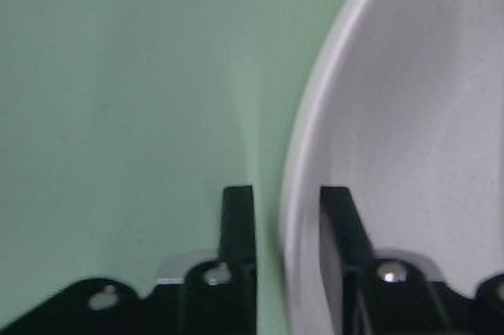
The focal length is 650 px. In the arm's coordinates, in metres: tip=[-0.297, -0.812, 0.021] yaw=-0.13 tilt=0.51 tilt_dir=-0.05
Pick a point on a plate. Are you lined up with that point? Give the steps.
Plate: at (428, 112)
Spot straight below the gripper: (290, 229)
Offset right in the image ≈ 0.045 m
Offset up in the image ≈ 0.024 m
Image right, in the arm's axes = (cos(yaw), sin(yaw)) = (cos(-0.13), sin(-0.13)) = (0.992, -0.130)
Image up, in the arm's axes = (-sin(yaw), cos(yaw)) = (0.130, 0.992)
Move = offset right · image right + offset up · image up = 0.045 · (0.992, -0.130) + 0.024 · (0.130, 0.992) = (0.048, 0.018) m
Target = tip + move = (-0.297, -0.812) + (0.048, 0.018) = (-0.249, -0.794) m
Length of the move = √(0.048² + 0.018²) = 0.051 m
Lined up (within 0.02 m)? 0.051 ≥ 0.02, so no
